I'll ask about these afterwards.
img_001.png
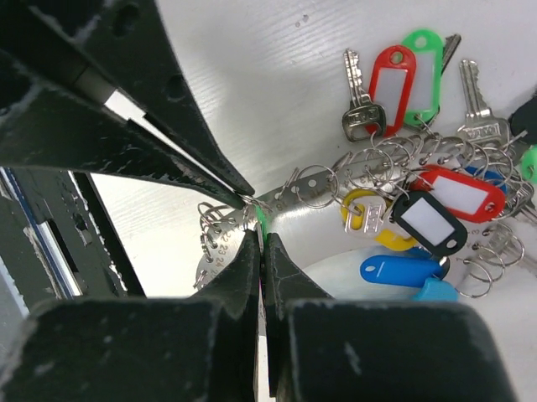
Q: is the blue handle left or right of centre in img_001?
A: right
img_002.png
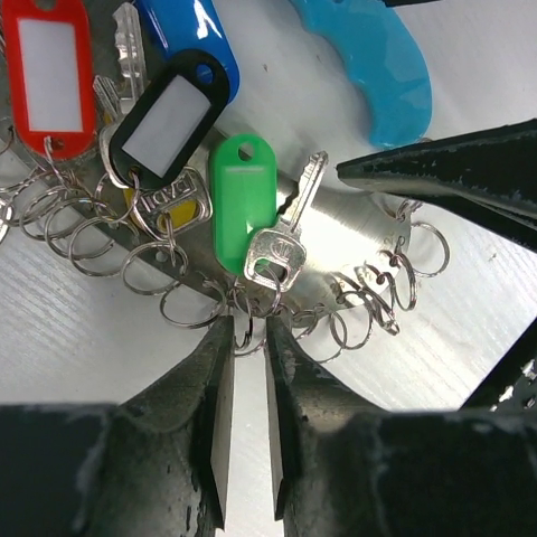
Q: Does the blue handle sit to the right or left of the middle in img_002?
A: right
